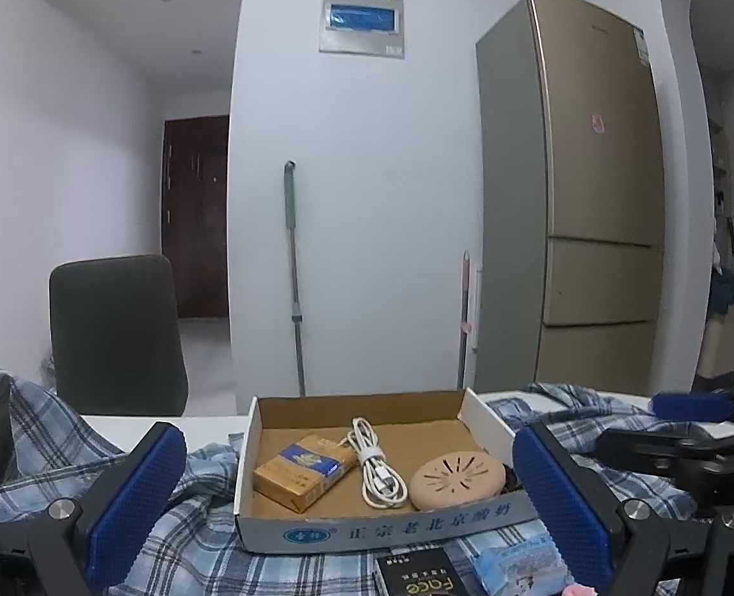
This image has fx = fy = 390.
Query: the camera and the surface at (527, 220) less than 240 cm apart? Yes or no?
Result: Yes
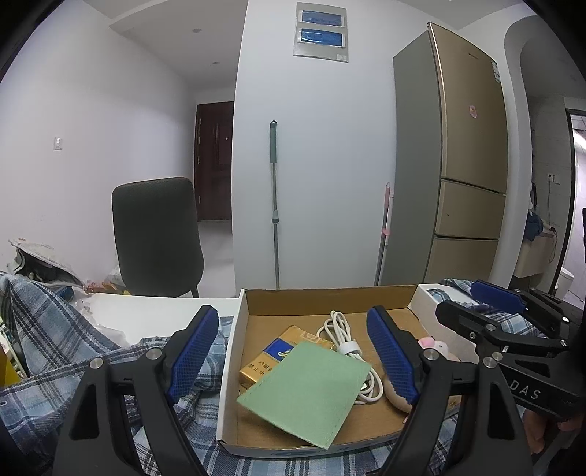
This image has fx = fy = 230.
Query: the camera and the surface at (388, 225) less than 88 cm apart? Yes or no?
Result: No
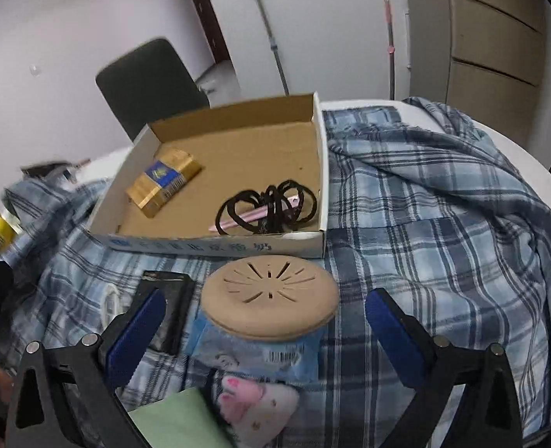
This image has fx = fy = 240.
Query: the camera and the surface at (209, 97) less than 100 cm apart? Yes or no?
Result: No
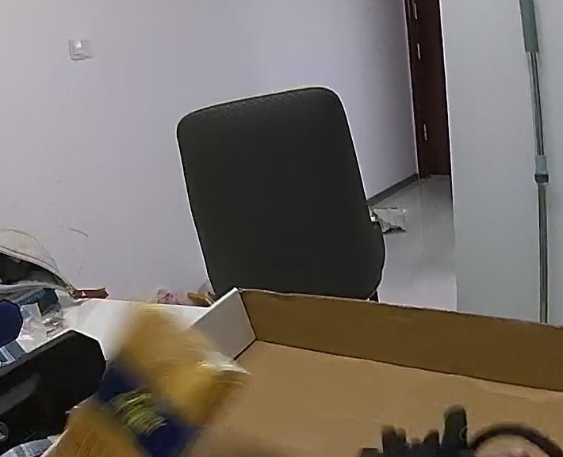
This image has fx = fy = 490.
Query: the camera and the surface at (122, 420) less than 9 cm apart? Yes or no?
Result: No
